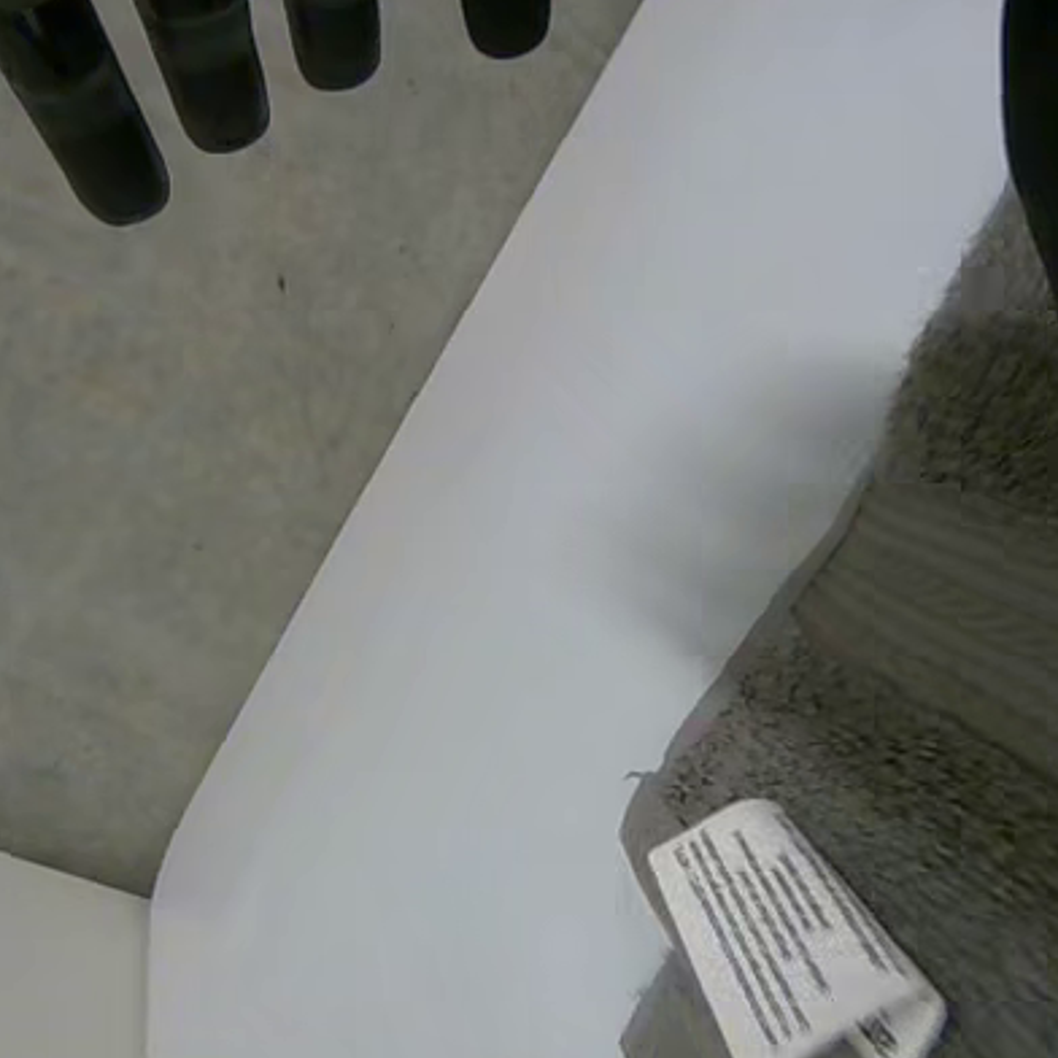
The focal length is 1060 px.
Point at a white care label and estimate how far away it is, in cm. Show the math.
Position in the image: (794, 964)
Opposite edges: (709, 1000), (873, 918)
Size in the image = sqrt((873 - 709)^2 + (1000 - 918)^2) = 183 px
Actual size ≈ 2.8 cm
Distance from the camera = focal length * actual size / size in the image = 1060 * 2.8 / 183 = 16.2 cm
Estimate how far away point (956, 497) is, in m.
0.205
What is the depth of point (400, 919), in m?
0.327
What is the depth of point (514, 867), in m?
0.285
